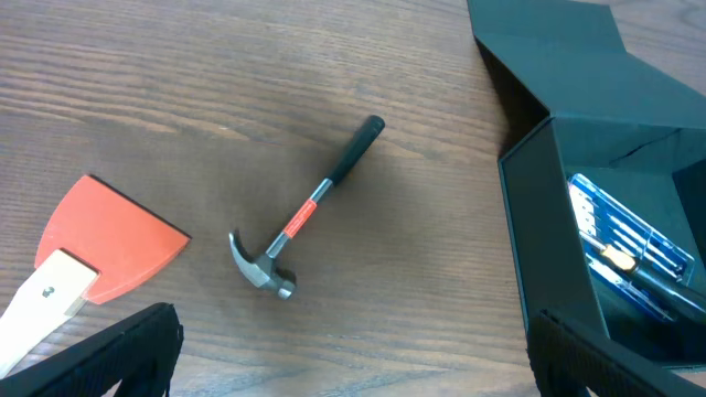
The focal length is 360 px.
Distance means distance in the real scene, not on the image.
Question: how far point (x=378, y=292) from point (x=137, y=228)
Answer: 0.191 m

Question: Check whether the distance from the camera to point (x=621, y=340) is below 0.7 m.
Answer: Yep

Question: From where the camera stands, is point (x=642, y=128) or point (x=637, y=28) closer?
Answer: Point (x=642, y=128)

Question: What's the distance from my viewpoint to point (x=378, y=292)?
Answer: 0.285 m

